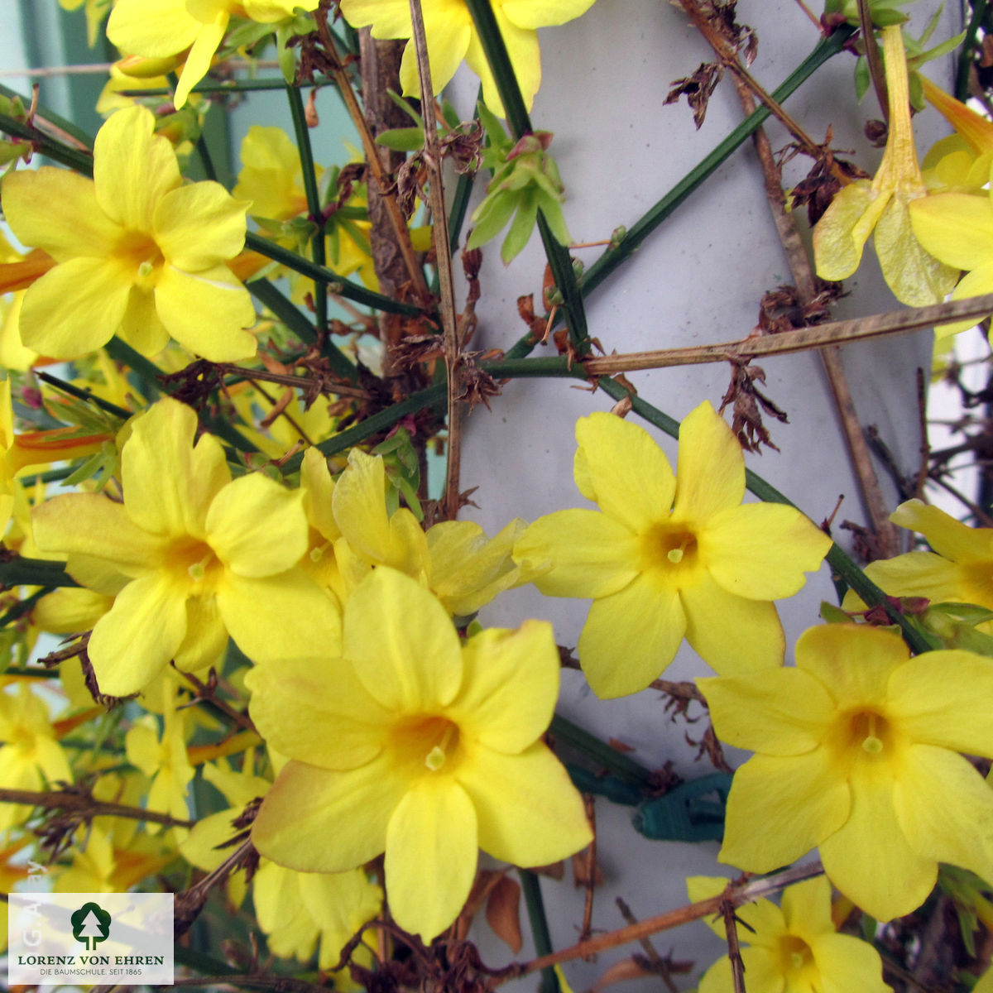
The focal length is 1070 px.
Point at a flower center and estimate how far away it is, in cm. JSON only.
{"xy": [428, 741], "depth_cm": 8.2}
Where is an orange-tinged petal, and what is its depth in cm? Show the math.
Pixel: (430, 856)
Opposite edges: (422, 937), (442, 779)
Size in the image = √((442 − 422)² + (937 − 779)²) = 159 px
True size ≈ 1.1 cm
Distance from the camera = focal length × true size / size in the image = 1070 × 1.1 / 159 = 7.4 cm
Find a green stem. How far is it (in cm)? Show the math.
Pixel: (309, 199)
Opposite edges: (296, 88), (326, 329)
Size in the image = √((326 − 296)² + (329 − 88)²) = 243 px
True size ≈ 2.4 cm
Distance from the camera = focal length × true size / size in the image = 1070 × 2.4 / 243 = 10.6 cm
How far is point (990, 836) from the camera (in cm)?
7.6
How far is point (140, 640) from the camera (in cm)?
8.1
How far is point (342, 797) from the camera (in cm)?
7.7
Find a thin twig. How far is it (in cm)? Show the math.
Pixel: (665, 920)
Opposite edges: (490, 986), (823, 867)
Size in the image = √((823 − 490)² + (986 − 867)²) = 354 px
True size ≈ 3.3 cm
Distance from the camera = focal length × true size / size in the image = 1070 × 3.3 / 354 = 10.0 cm
